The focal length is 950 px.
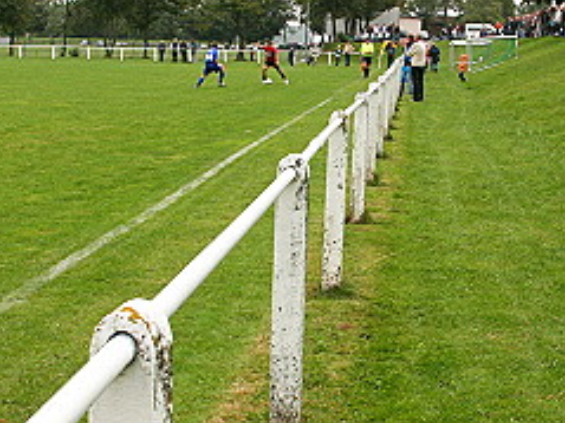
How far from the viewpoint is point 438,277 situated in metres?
7.53

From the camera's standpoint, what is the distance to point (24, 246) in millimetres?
8221

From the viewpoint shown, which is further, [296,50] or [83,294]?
[296,50]

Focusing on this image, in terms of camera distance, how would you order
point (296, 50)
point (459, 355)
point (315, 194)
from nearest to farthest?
1. point (459, 355)
2. point (315, 194)
3. point (296, 50)

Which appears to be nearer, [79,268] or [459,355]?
[459,355]

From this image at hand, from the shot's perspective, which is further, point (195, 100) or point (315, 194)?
point (195, 100)

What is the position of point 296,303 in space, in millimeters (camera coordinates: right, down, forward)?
(69, 424, 4414)

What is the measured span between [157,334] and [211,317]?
172 inches

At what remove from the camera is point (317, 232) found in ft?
29.6

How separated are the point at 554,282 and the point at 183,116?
13.7 meters

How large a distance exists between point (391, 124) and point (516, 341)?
46.8ft

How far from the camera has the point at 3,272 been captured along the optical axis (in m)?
7.41

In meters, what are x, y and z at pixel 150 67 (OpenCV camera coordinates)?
(-6.56, -7.22, 48.13)

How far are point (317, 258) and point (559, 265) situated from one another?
2.04 meters

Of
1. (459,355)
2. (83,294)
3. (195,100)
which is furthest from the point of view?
(195,100)

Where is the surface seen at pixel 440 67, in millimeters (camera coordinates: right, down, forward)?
(8348, -7592, 49476)

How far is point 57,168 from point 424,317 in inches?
289

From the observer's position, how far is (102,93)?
1058 inches

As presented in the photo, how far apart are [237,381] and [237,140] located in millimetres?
11138

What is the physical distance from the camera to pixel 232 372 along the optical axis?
5.37 metres

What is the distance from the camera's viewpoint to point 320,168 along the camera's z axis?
499 inches

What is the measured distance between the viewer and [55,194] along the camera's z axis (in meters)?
10.7

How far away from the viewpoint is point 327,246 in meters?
6.96
